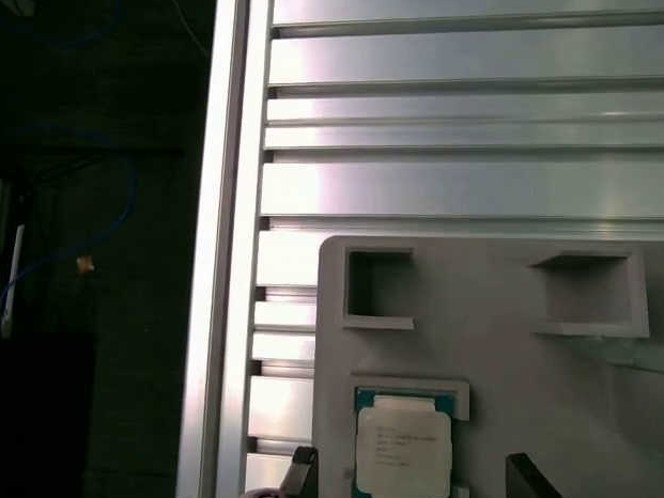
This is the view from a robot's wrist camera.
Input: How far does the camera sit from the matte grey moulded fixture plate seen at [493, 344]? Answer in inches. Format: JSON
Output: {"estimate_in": 8.3}
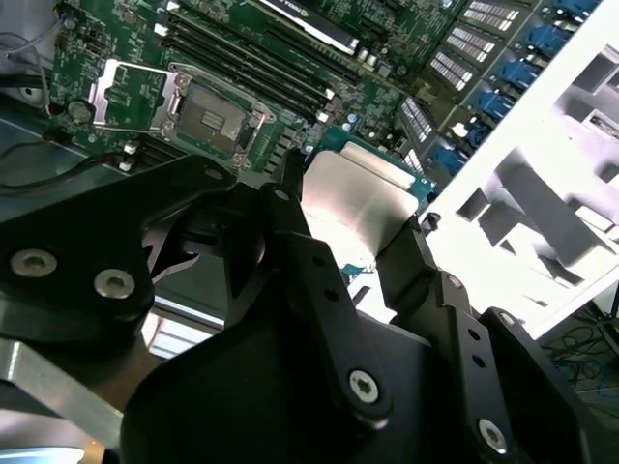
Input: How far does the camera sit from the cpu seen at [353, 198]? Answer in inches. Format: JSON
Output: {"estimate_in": 5.7}
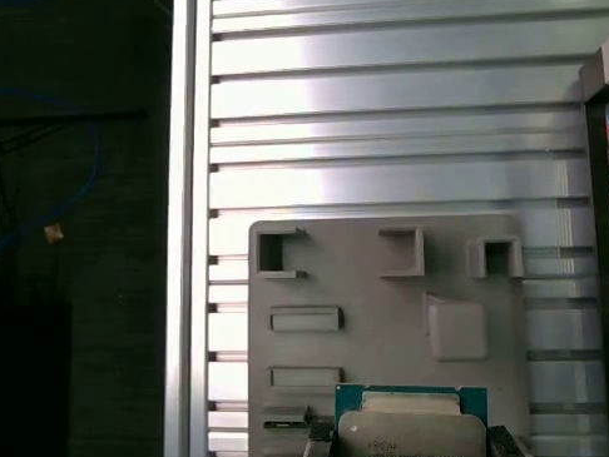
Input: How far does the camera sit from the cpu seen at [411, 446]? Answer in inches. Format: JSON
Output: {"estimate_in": 5.0}
